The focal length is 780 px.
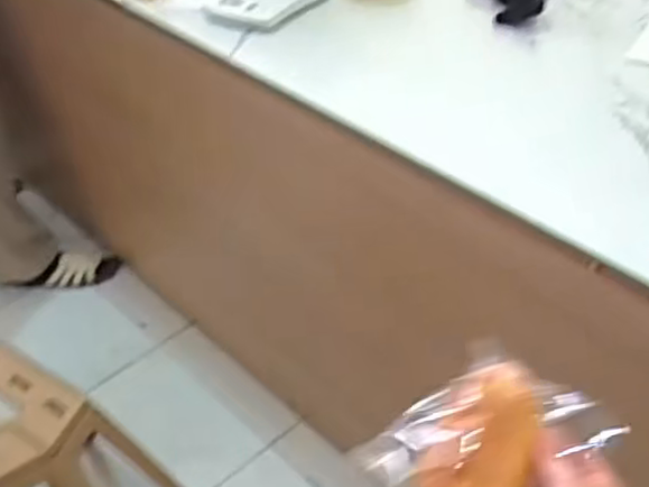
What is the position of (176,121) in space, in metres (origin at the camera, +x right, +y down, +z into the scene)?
(-0.278, -0.229, 1.562)

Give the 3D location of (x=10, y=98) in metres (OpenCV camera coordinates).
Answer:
(-0.724, -0.332, 1.960)

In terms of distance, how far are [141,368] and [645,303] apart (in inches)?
47.93

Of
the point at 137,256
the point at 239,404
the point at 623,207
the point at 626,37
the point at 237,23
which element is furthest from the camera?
the point at 137,256

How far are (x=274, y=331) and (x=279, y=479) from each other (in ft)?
0.93

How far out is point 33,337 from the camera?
5.904 feet

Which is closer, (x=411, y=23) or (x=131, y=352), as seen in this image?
(x=411, y=23)

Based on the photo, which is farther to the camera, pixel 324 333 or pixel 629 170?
pixel 324 333

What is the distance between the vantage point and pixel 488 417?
20.52 inches

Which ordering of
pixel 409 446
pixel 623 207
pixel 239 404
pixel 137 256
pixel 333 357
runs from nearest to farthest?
pixel 409 446
pixel 623 207
pixel 333 357
pixel 239 404
pixel 137 256

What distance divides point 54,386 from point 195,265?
18.42 inches

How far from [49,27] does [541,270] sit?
1382mm

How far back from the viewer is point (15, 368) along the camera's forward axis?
1.29m

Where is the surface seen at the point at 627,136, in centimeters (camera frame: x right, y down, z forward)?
(33.3, -11.9, 83.7)

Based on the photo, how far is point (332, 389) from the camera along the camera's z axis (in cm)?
139.9

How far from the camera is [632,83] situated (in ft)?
2.97

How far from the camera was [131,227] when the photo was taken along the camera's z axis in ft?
6.06

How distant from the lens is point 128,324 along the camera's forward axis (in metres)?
1.76

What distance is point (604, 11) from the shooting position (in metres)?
1.03

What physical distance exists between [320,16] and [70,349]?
3.254 ft

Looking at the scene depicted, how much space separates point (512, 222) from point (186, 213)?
980 millimetres

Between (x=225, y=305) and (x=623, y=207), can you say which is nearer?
(x=623, y=207)

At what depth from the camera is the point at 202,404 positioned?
5.241 ft
